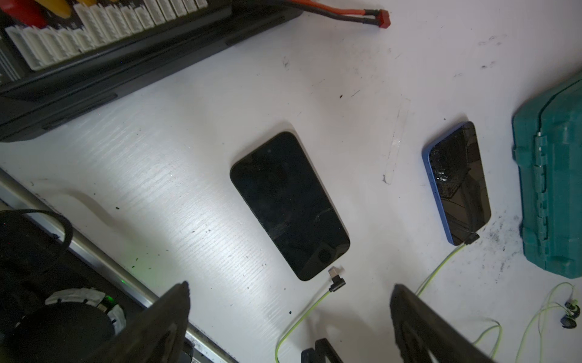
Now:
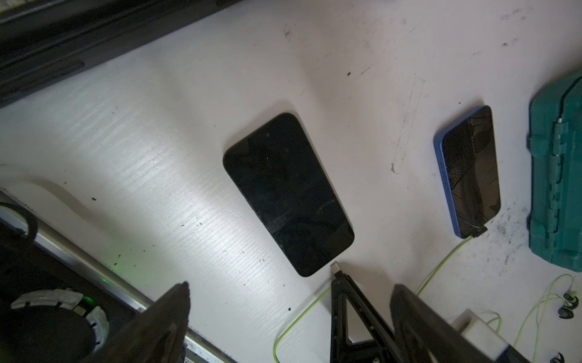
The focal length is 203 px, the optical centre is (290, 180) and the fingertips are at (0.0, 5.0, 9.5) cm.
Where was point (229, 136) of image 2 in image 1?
[236, 152]
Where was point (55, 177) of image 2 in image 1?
[86, 189]
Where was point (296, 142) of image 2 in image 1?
[294, 157]
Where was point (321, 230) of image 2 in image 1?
[318, 237]
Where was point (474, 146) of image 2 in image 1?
[468, 156]
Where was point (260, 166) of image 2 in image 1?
[262, 178]
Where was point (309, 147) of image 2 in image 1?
[306, 161]
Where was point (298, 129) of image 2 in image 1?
[296, 145]
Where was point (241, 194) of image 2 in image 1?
[245, 203]
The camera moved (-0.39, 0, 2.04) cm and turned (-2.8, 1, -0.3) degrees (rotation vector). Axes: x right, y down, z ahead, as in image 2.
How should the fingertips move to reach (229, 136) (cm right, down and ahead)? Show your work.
In image 1: (236, 152)
Lens distortion: small
Without the rotation = (236, 152) rotated by (2.8, -1, 0.3) degrees = (232, 141)
Shift in y = 141 - 136 = 5 px, too small to triangulate
Depth ≈ 16.7 cm
Right of the camera ≈ -5.0 cm
Down from the camera ≈ -3.4 cm
Offset = (right, down, depth) - fingertips = (-5.0, -3.4, 16.7) - (0.0, 5.0, 9.5) = (-5.0, -8.4, 7.2) cm
If I closed now, would that point be between the fingertips? no
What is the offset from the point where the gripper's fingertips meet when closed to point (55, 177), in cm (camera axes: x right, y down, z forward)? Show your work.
In image 1: (86, 189)
Lens distortion: small
Without the rotation = (86, 189) rotated by (2.8, -1, 0.3) degrees = (79, 178)
Shift in x = 79 - 55 = 24 px
Pixels from centre = 79 - 290 = -211 px
Depth = (focal length × move right - pixels from centre × move ahead) / shift = (203 × (-0.39) - (-211) × 2.04) / 24 = (-79.17 - (-430.44)) / 24 = 351.27 / 24 = 14.6 cm
Right of the camera = (x - centre x) × depth / focal length = (55 - 290) × 14.6 / 203 = -16.9 cm
Down from the camera = (y - centre y) × depth / focal length = (177 - 180) × 14.6 / 203 = -0.2 cm
Offset = (right, down, depth) - fingertips = (-16.9, -0.2, 14.6) - (0.0, 5.0, 9.5) = (-16.9, -5.2, 5.1) cm
If I closed now, would that point be between the fingertips? no
